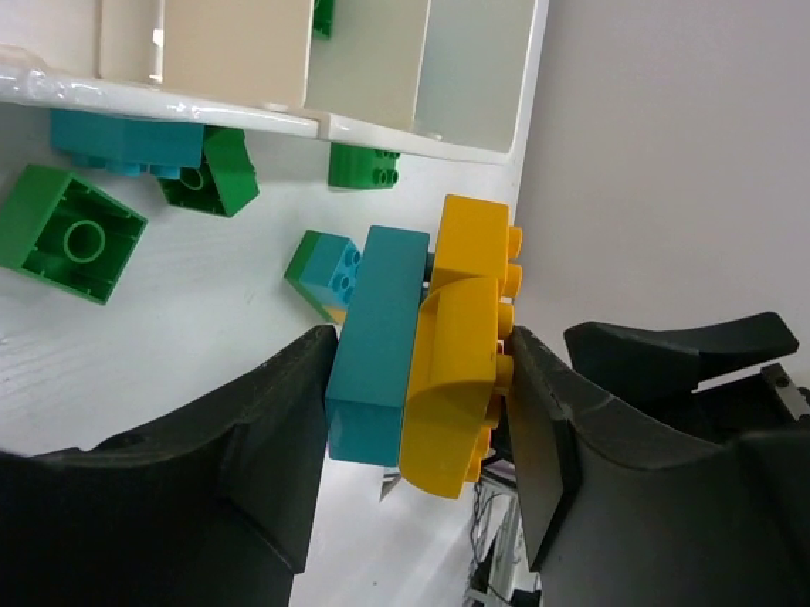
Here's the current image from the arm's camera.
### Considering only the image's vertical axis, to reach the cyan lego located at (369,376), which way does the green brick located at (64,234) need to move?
down

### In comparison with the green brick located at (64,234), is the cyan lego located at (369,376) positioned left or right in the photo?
right

